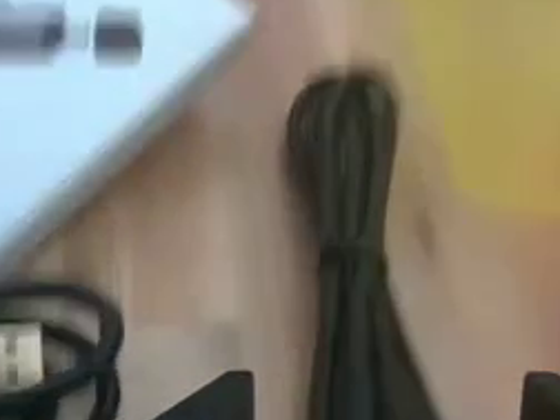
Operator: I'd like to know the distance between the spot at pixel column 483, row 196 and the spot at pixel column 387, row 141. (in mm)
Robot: 38
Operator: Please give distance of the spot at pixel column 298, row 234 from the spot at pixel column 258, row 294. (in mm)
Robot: 24
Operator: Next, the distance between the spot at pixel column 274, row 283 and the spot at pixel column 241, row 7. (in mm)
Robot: 78
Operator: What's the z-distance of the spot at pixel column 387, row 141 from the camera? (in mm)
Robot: 208
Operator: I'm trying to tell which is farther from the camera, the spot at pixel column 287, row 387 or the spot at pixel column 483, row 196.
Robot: spot at pixel column 483, row 196
